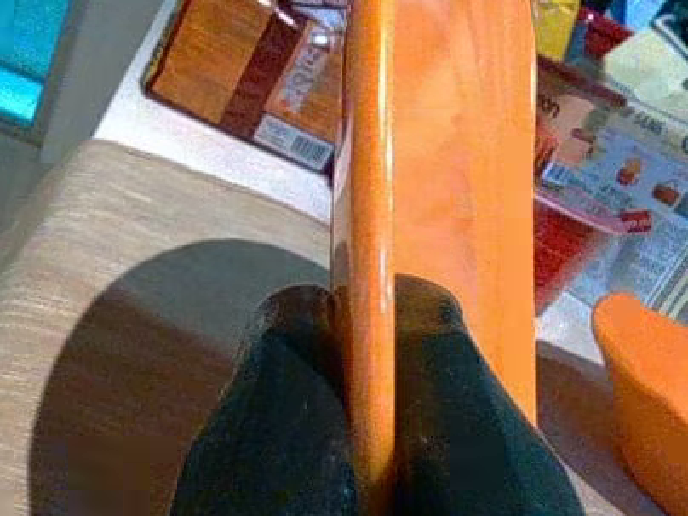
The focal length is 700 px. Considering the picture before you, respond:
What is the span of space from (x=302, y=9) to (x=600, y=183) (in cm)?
27.8

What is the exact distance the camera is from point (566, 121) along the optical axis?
505 millimetres

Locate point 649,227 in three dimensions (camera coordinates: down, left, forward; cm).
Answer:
(-2.5, -24.4, 57.3)

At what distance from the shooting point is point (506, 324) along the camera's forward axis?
0.769ft

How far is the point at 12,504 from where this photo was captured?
0.573 ft

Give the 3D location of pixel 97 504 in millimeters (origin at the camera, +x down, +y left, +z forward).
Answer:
(68, 68, 188)

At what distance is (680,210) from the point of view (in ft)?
1.83

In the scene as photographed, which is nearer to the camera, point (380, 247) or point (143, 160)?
point (380, 247)

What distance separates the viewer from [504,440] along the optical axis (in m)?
0.06

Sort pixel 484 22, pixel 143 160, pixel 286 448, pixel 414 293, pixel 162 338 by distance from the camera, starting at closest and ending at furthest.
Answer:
pixel 286 448
pixel 414 293
pixel 484 22
pixel 162 338
pixel 143 160

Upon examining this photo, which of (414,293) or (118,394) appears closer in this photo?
(414,293)

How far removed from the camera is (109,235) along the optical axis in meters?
0.32

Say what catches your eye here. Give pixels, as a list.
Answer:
- orange plate (424, 143)

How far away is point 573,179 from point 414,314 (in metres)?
0.49

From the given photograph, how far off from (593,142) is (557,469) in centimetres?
49.9

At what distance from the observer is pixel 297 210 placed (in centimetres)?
48.7

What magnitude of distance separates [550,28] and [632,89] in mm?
80

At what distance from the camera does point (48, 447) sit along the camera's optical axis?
196 millimetres
